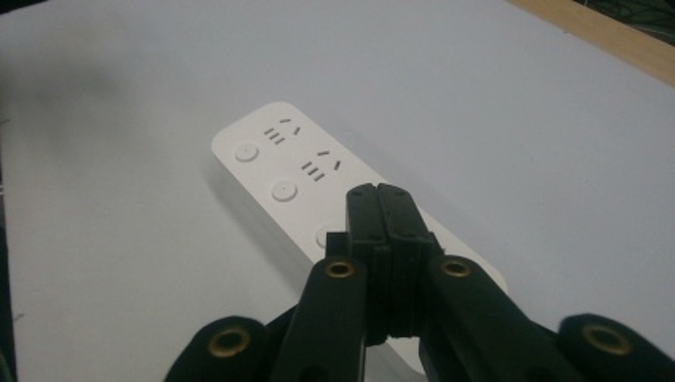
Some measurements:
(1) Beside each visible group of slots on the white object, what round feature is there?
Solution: Button
(2) Calculate the distance from pixel (444, 97) to the power strip near (319, 191).
Solution: 16.1 centimeters.
(3) What depth would a depth sensor at the camera report for pixel (444, 97)?
Solution: 30.0 centimeters.
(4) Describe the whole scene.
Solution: A white power strip with sockets and round buttons lies diagonally on a plain, pale surface. A black gripper with brass-coloured rings at its joints reaches in from the bottom of the view, its closed fingers in front of part of the strip. A strip of light wood shows in the top right corner.
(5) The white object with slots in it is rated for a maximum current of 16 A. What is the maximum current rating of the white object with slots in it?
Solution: 16 A
